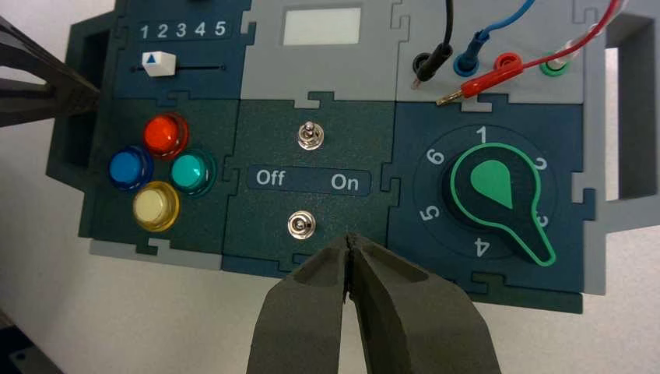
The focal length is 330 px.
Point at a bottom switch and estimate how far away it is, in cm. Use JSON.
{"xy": [300, 226], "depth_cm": 19.6}
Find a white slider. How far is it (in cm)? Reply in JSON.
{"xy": [162, 62], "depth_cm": 21.4}
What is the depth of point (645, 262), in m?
0.234
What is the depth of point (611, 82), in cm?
25.2
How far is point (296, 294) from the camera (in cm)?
8.1
